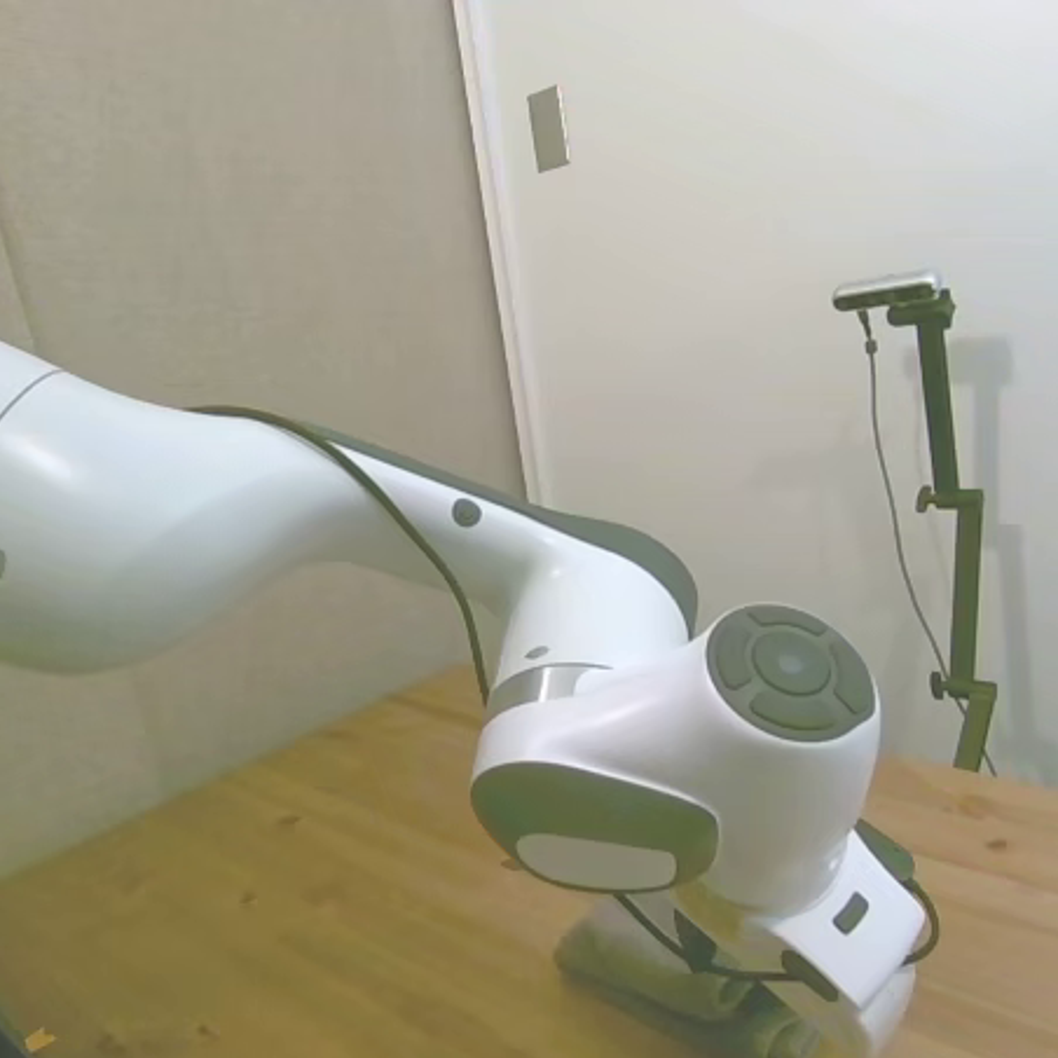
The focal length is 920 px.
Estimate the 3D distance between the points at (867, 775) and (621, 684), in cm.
10.8
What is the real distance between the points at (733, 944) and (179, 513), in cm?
38.1
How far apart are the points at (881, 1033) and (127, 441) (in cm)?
43.1
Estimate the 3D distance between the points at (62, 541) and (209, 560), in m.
0.05
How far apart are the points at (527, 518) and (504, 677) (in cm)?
8.2
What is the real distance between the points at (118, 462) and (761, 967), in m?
0.42
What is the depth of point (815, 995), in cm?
48.5
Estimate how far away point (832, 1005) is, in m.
0.48
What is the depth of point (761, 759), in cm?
35.6
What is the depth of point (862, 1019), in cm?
44.6
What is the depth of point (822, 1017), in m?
0.49
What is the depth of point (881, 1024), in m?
0.45
